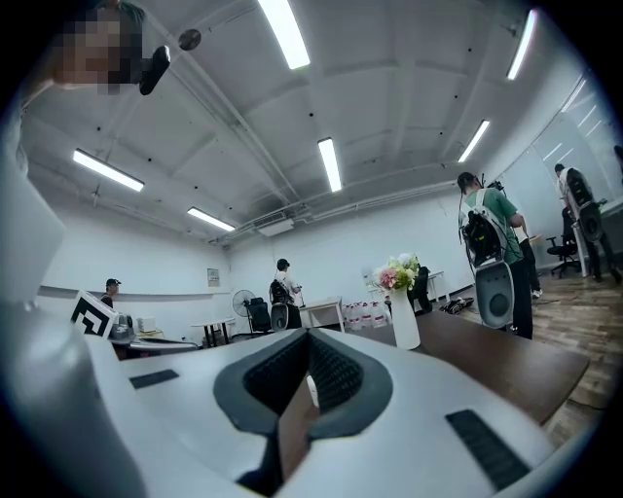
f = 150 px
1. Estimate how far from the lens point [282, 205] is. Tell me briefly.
Around 3.70 m.
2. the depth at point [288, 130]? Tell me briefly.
That's 2.00 m.
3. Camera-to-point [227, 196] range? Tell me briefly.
The camera is 2.85 m from point [227, 196].
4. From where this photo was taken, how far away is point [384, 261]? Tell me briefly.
About 3.19 m from the camera.
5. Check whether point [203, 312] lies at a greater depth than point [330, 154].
yep
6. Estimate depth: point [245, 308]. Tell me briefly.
Roughly 3.64 m.
